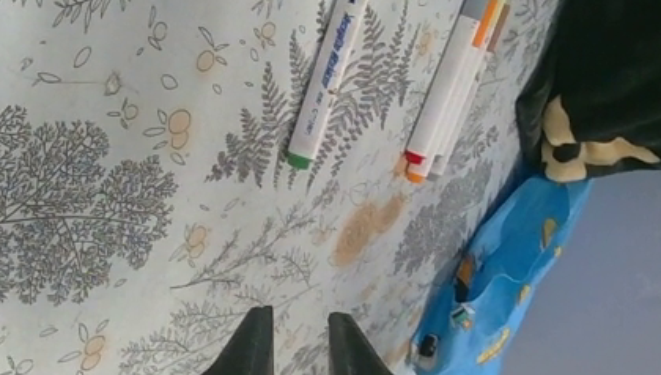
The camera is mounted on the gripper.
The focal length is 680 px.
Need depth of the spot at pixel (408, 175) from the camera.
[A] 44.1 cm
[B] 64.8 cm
A
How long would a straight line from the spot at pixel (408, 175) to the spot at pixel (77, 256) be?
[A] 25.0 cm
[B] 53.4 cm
A
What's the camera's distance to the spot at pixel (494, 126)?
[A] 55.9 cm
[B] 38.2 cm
A
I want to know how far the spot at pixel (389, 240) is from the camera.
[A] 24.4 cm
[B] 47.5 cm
B
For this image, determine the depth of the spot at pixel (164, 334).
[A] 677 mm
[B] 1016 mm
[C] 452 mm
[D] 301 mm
D
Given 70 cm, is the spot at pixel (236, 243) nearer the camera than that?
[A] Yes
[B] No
A
